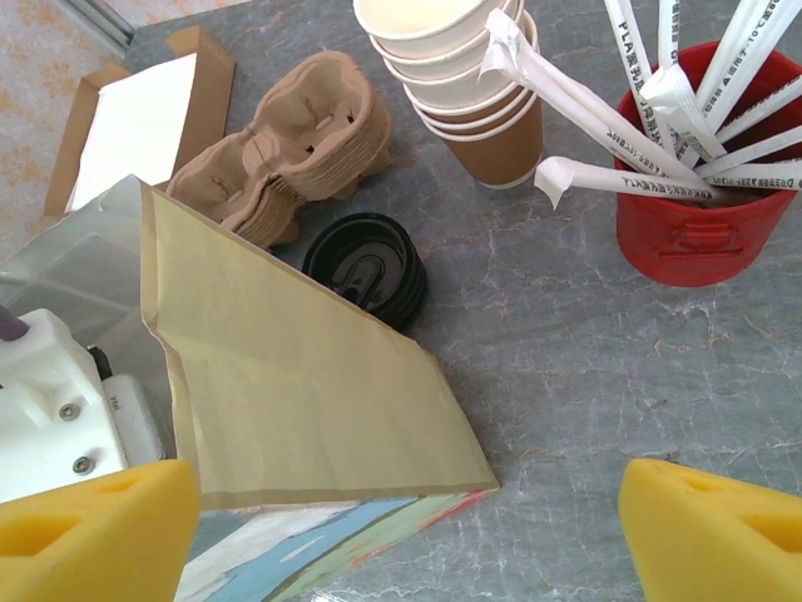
<question>If the arm drove the camera straight at either of the white strip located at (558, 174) or the black lid at the same speed, which would leave more time to stop before impact?</question>
<answer>The black lid</answer>
<question>If the black lid and the white strip were swept leftward together in the camera's view, which of the white strip or the black lid would be at the back, liable to be bumped from behind?</question>
<answer>The white strip</answer>
<question>If my eyes are on the white strip and I'm where the camera is, should I glance left or right to spot the red cup?</question>
<answer>Right</answer>
<question>If they were exactly equal in size, which would fill more of the frame: the red cup or the black lid?</question>
<answer>The red cup</answer>
<question>Which direction, right or left from the camera's perspective, does the red cup travel if someone pushes it directly away from the black lid?</question>
<answer>Right</answer>
